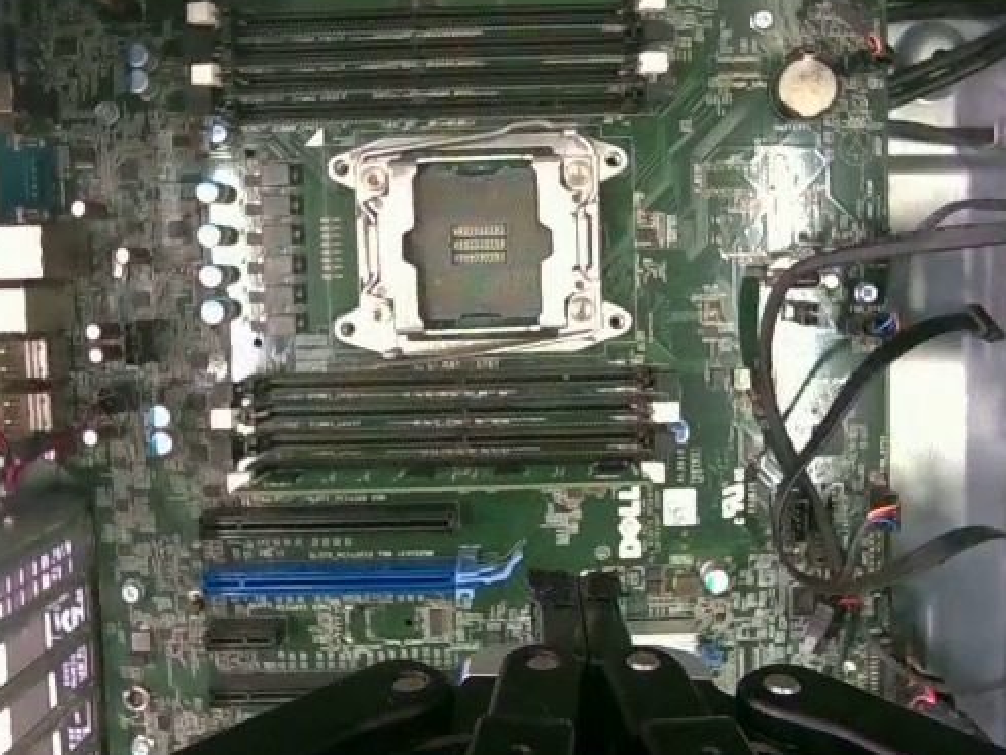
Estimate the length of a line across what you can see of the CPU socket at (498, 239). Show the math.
Actual size ≈ 8.3 cm
Edges: (358, 244), (599, 236)
Size in the image = √((599 - 358)² + (244 - 236)²) = 241 px
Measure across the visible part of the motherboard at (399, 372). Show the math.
Actual size ≈ 25.6 cm
Edges: (2, 386), (750, 360)
Size in the image = √((750 - 2)² + (386 - 360)²) = 748 px
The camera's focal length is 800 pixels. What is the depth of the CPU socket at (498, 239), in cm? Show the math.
Distance = focal length × actual size / size in the image = 800 × 8.3 / 241 = 27.6 cm
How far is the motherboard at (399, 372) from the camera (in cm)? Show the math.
Distance = focal length × actual size / size in the image = 800 × 25.6 / 748 = 27.4 cm
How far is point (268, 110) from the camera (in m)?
0.276
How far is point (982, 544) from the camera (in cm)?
29.9
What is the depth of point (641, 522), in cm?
28.4
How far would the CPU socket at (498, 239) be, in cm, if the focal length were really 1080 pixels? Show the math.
Distance = focal length × actual size / size in the image = 1080 × 8.3 / 241 = 37.2 cm
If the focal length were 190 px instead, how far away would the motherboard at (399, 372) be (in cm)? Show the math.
Distance = focal length × actual size / size in the image = 190 × 25.6 / 748 = 6.5 cm
